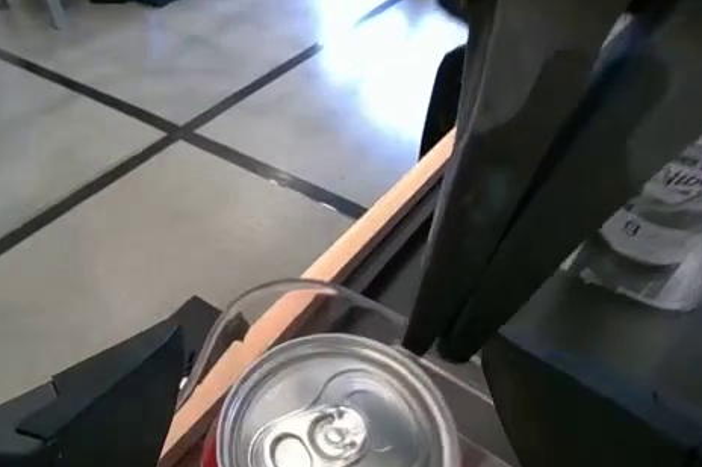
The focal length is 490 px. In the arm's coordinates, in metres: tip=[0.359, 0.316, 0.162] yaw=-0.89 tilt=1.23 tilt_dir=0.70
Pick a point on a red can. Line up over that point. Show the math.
Red can: pixel (333, 442)
Spot straight below the gripper: (337, 387)
Gap right in the image ≈ -0.002 m
Gap up in the image ≈ -0.014 m
Image right, in the arm's axes = (cos(yaw), sin(yaw)) = (cos(-0.89), sin(-0.89)) = (0.629, -0.777)
Image up, in the arm's axes = (-sin(yaw), cos(yaw)) = (0.777, 0.629)
Move = gap right × image right + gap up × image up = -0.002 × (0.629, -0.777) + (-0.014) × (0.777, 0.629) = (-0.012, -0.007) m
Goal = tip + move = (0.359, 0.316) + (-0.012, -0.007) = (0.347, 0.309) m
Length of the move = √((-0.012)² + (-0.007)²) = 0.014 m
Lined up already (within 0.02 m)? 0.014 < 0.02, so yes
